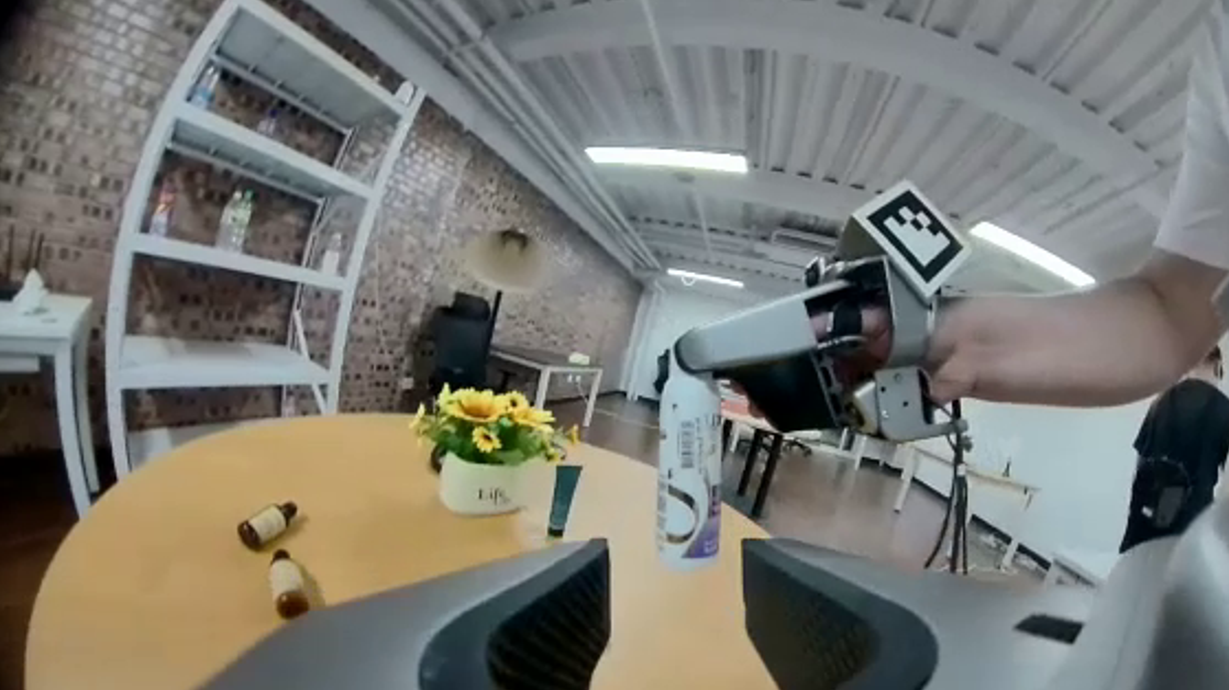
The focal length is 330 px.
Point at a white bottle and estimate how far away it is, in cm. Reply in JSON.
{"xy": [691, 453], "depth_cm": 17.5}
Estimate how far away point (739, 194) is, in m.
2.749
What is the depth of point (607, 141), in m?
2.903
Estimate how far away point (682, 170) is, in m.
2.444
